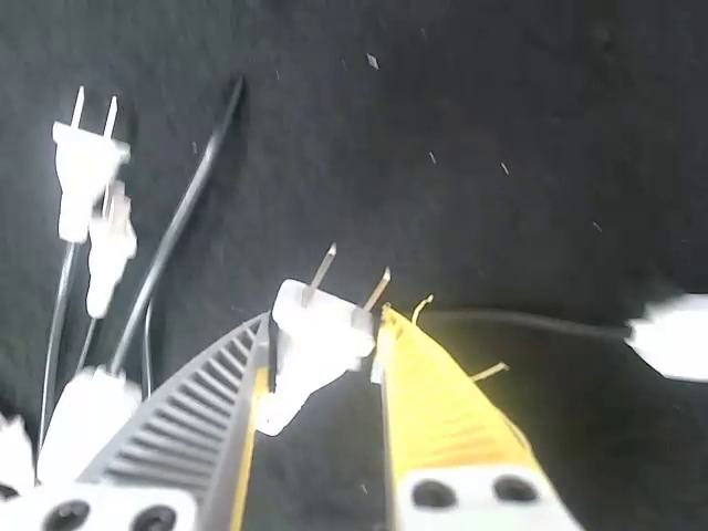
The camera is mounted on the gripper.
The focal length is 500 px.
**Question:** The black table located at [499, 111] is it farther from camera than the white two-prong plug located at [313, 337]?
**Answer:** Yes.

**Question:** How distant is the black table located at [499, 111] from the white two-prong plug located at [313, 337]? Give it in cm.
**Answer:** Roughly 11.4 cm in a straight line.

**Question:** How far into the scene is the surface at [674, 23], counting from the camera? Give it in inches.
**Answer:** The camera is 6.9 in from the surface at [674, 23].

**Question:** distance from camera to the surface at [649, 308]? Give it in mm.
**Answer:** Its depth is about 205 mm.

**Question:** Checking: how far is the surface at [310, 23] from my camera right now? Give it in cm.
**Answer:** I'd estimate 17.8 cm.

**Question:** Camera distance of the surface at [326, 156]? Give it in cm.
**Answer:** It's roughly 19.0 cm from the lens.

